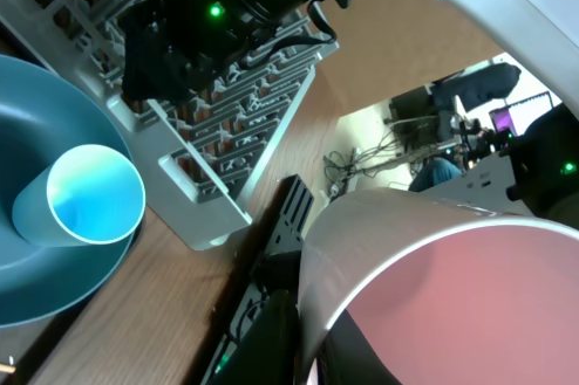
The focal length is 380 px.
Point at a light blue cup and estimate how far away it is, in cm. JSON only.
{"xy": [77, 208], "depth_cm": 33.2}
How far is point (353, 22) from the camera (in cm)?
82.0
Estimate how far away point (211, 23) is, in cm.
23.5
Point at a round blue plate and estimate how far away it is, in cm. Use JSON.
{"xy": [7, 115], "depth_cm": 31.5}
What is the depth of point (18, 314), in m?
0.262
